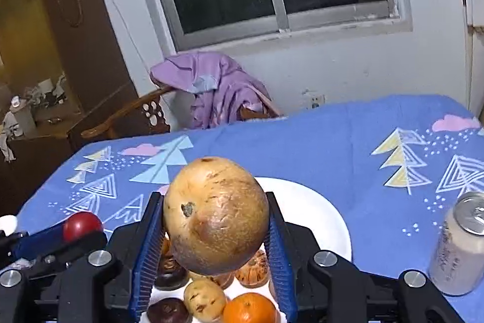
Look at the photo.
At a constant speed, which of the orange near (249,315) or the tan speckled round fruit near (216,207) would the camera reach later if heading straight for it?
The orange

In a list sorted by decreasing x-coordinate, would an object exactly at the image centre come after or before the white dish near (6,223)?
Before

